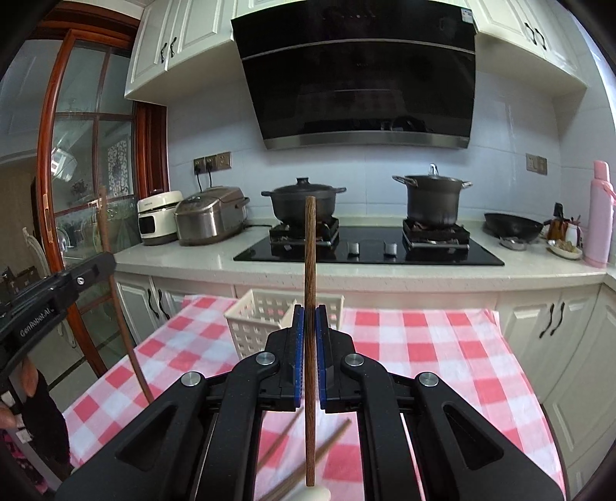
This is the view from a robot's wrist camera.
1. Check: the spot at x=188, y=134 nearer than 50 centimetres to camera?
No.
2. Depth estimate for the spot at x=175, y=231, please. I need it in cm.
Approximately 99.3 centimetres.
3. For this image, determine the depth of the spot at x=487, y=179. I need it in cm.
Approximately 86.5 centimetres.
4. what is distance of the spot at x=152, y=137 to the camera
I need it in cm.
Approximately 112.7 centimetres.
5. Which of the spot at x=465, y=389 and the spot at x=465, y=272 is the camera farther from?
The spot at x=465, y=272.
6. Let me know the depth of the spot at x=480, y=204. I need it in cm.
Approximately 91.3 centimetres.
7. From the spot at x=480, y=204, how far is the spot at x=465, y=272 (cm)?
Approximately 67.5 centimetres.
